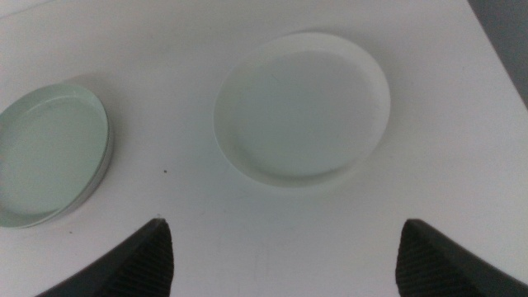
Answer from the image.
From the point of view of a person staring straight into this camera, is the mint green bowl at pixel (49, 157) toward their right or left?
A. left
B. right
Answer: B.
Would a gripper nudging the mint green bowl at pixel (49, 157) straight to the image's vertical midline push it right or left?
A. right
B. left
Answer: A.
